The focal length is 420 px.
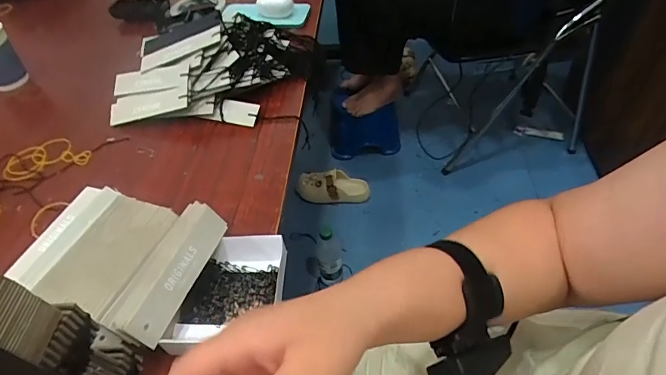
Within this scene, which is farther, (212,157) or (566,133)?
(566,133)

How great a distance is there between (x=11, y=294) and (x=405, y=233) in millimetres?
1192

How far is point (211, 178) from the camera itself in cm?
51.7

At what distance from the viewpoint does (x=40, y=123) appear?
695 mm

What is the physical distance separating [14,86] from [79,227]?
43.0cm

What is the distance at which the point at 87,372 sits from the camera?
0.865 ft

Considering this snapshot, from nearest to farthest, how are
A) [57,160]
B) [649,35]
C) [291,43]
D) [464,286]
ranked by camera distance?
[464,286] < [57,160] < [291,43] < [649,35]

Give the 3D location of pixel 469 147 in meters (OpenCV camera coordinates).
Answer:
(0.472, -0.140, 1.457)

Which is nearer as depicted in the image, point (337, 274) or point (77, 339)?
point (77, 339)

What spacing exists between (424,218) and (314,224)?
359 mm

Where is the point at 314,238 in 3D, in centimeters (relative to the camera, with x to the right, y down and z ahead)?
(-6.0, 16.6, 137.0)

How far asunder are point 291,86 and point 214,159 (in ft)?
0.58

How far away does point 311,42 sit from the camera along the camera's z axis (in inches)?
28.46

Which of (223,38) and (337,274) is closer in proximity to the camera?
(223,38)

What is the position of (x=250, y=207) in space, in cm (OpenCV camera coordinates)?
(-9.4, 2.3, 47.8)

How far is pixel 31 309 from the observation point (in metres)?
0.22

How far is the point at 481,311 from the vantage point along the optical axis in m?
0.31

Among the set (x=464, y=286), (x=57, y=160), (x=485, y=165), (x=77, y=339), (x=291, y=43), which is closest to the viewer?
(x=77, y=339)

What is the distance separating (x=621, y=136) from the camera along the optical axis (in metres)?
1.13

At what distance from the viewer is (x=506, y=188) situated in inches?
53.37

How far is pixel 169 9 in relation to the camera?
0.83 m

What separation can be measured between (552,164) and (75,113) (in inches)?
52.22

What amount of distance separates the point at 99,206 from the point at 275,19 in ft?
1.70
